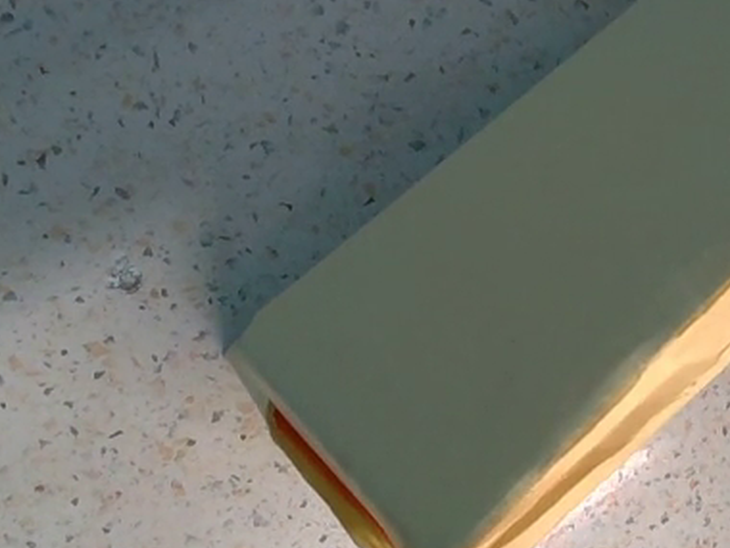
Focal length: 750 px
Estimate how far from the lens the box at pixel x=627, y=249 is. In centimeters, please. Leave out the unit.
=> 10.1
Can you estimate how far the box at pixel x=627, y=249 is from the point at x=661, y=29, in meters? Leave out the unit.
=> 0.039
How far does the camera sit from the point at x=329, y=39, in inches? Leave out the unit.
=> 7.8
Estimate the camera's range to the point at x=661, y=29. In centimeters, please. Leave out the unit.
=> 11.6
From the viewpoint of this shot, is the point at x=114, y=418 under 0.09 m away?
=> no
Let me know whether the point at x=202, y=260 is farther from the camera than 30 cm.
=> no
